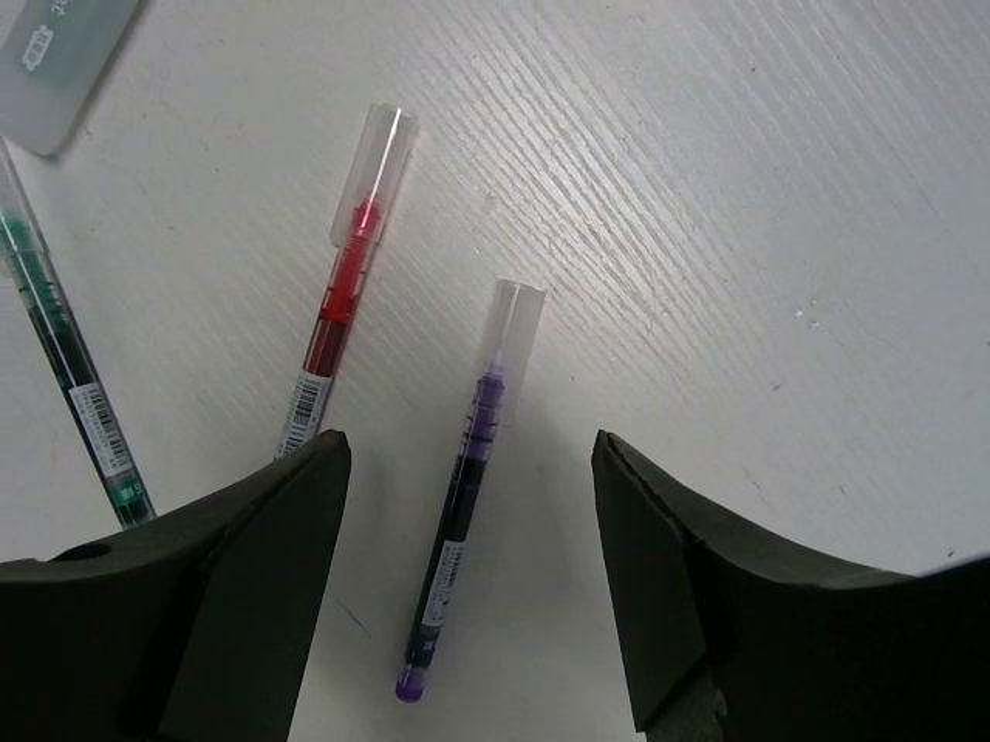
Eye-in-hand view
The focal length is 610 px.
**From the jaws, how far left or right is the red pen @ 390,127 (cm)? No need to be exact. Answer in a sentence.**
The sideways correction needed to align the end effector with the red pen @ 390,127 is 3 cm left.

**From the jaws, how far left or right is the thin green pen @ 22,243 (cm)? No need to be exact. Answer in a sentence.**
The sideways correction needed to align the end effector with the thin green pen @ 22,243 is 14 cm left.

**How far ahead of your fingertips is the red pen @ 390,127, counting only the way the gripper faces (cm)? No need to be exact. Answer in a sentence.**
The forward offset of the red pen @ 390,127 from the gripper's fingertips along the tool axis is 9 cm.

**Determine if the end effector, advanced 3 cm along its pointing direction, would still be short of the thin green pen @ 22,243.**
Yes.

